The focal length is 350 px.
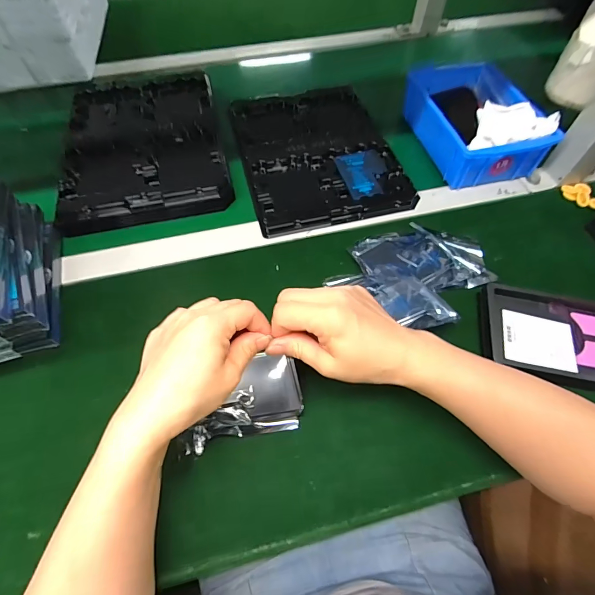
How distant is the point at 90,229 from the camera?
1.434 feet

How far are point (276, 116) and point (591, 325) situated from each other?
0.503 metres

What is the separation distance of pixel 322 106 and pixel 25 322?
0.509 metres

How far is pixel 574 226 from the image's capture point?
463 mm

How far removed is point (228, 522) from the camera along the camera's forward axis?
0.283 meters

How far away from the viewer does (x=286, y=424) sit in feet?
1.035

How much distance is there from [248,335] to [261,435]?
3.83 inches

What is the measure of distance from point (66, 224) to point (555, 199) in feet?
2.130

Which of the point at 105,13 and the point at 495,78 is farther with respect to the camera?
the point at 105,13

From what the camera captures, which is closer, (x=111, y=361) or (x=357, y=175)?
(x=111, y=361)

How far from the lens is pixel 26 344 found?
0.355 m

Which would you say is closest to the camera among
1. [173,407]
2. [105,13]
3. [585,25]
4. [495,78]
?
[173,407]

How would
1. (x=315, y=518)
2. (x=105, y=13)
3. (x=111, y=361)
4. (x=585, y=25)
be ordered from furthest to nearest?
1. (x=105, y=13)
2. (x=585, y=25)
3. (x=111, y=361)
4. (x=315, y=518)

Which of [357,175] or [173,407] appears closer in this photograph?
[173,407]

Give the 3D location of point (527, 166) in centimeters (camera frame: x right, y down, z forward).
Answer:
(31.9, -18.1, 48.3)

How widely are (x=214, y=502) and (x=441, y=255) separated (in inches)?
13.62

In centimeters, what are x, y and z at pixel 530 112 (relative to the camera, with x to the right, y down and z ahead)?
(31.4, -25.0, 46.9)

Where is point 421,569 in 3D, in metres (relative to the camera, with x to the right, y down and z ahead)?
(0.159, 0.350, 0.448)

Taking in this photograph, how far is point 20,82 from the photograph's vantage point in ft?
2.026

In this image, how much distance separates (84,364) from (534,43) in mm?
1105

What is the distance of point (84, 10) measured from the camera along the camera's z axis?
2.061 ft

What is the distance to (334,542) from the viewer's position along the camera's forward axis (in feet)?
1.595

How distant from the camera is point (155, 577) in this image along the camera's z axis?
258 mm
